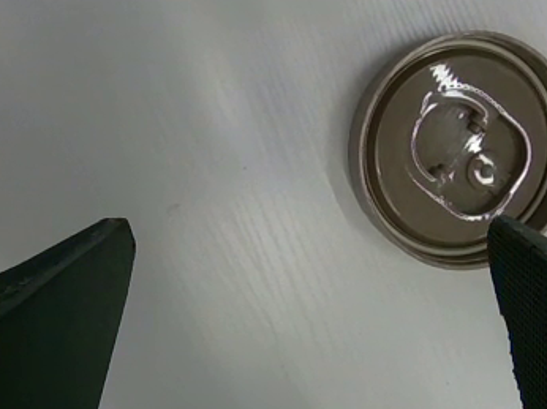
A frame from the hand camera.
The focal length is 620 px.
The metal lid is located 17.9 cm from the end effector's fingertips.
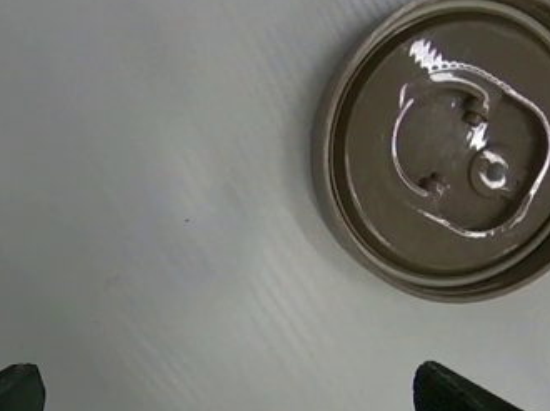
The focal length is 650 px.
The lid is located 16.0 cm from the end effector's fingertips.
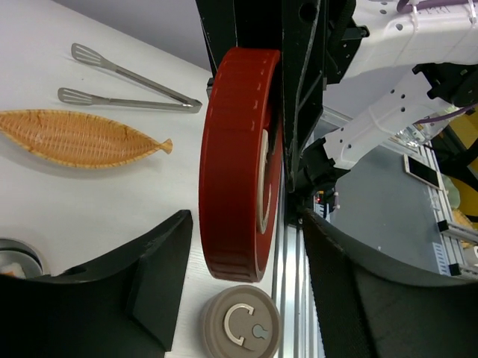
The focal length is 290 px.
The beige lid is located 33.2 cm from the end effector's fingertips.
